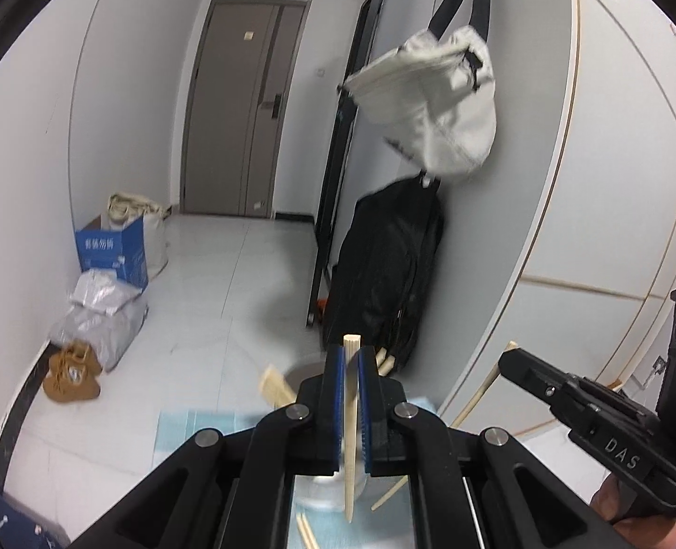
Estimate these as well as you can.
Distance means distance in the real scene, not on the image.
A straight line from point 184,196 to point 306,469 would be 2672mm long.
A straight line from point 440,250 to point 486,494 would be 530mm long.
A straight line from point 506,128 to point 445,301 would be 328mm long.
Seen from the camera, point 506,128 lies at a depth of 351mm.
The distance from the camera to point 184,196 is 2249mm.
Looking through the camera, point 440,250 is about 542mm away.
